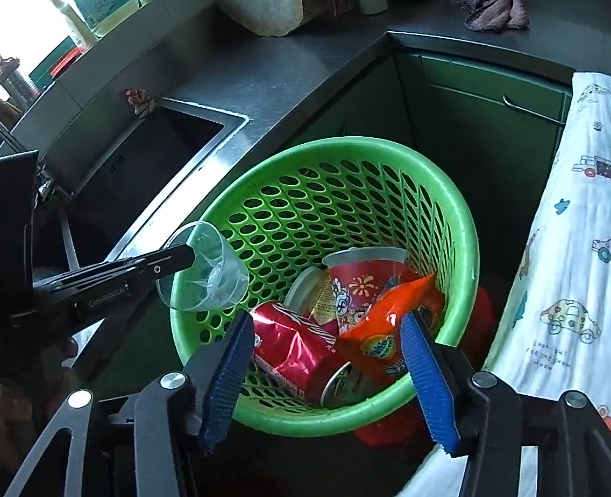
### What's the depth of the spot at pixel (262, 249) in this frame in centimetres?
39.1

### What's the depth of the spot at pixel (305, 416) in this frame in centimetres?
19.6

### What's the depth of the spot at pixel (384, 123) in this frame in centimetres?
58.6

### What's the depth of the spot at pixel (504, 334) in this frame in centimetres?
20.2

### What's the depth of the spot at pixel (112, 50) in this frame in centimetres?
59.9

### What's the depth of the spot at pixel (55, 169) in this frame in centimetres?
61.7

